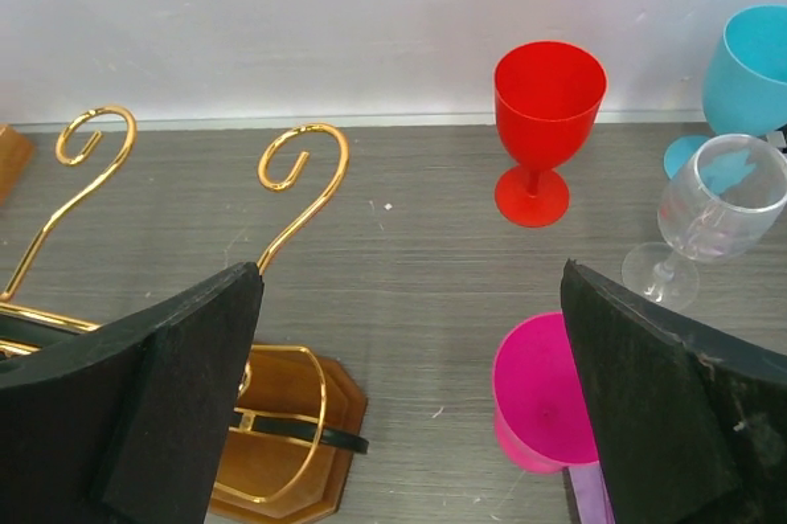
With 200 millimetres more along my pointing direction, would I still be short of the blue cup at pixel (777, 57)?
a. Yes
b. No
a
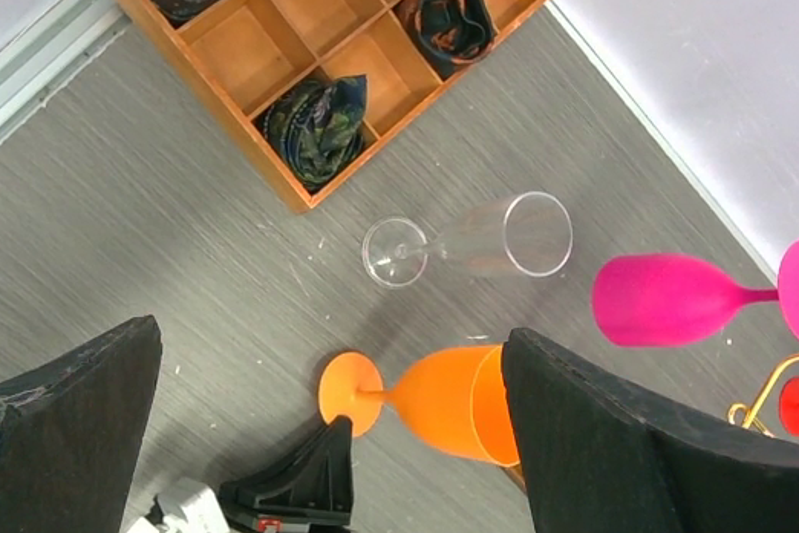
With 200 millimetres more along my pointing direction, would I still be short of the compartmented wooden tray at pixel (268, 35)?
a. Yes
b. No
a
